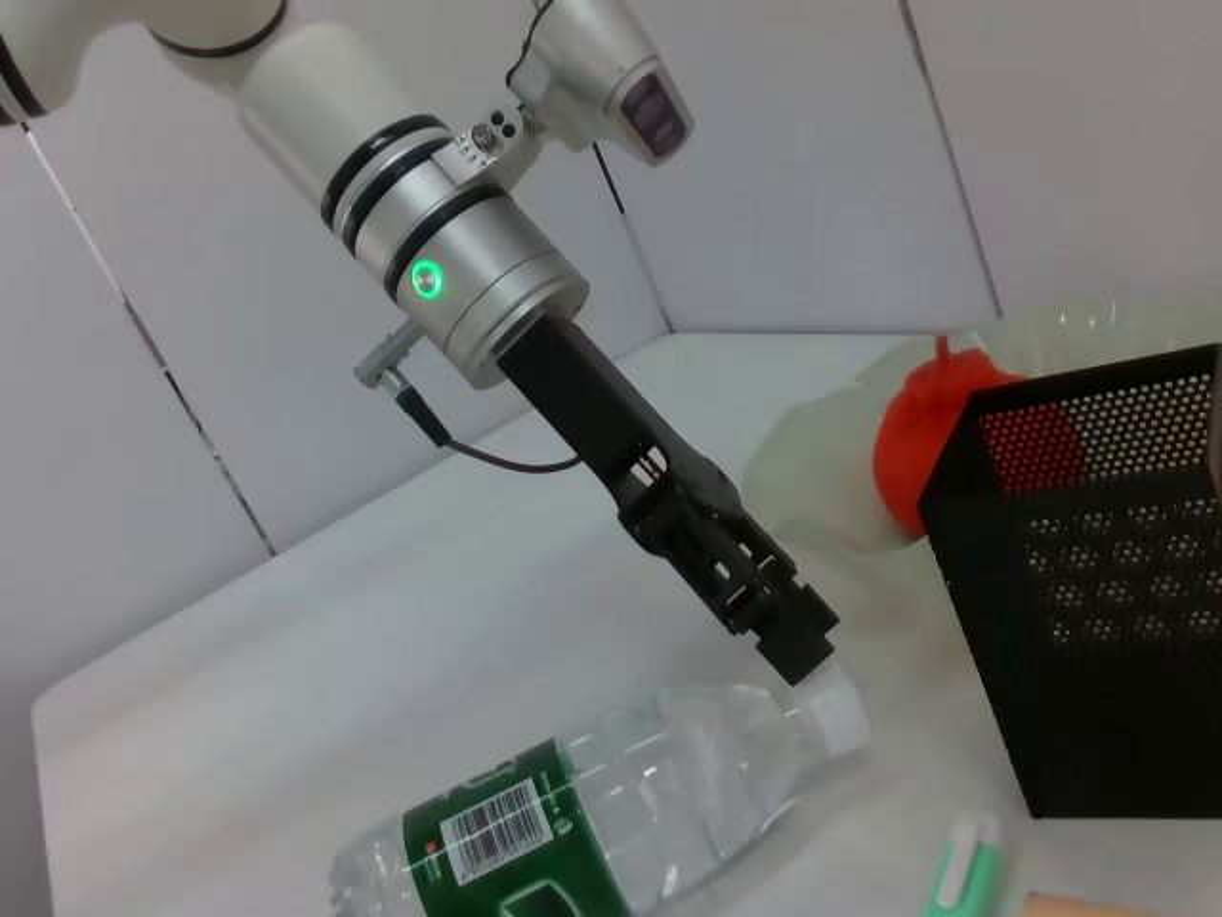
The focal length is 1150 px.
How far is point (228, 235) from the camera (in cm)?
88.8
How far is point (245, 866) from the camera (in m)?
0.50
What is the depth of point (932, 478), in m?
0.33
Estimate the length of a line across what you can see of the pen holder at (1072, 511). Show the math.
Actual size: about 12.9 cm
Opposite edges: (1071, 373), (1071, 816)
Size in pixels = 816 - 373 = 443 px
